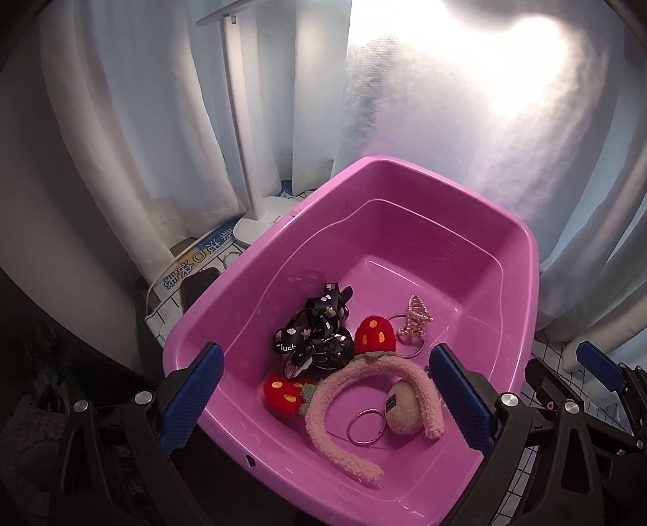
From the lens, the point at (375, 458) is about 10.1 in away.
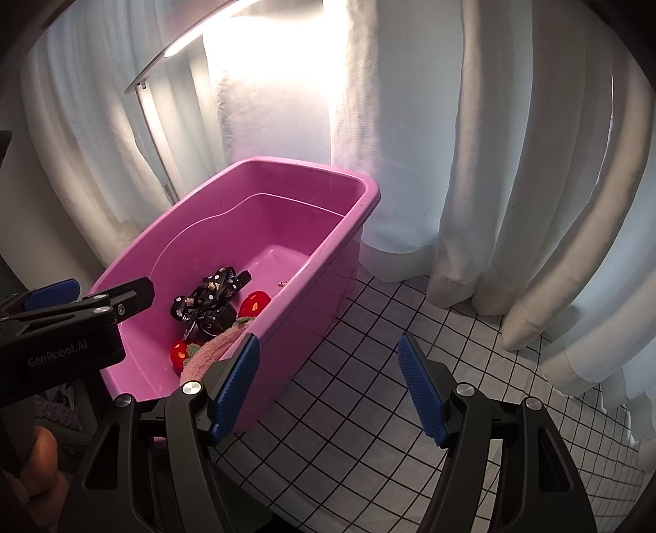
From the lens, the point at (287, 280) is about 17.5 in away.
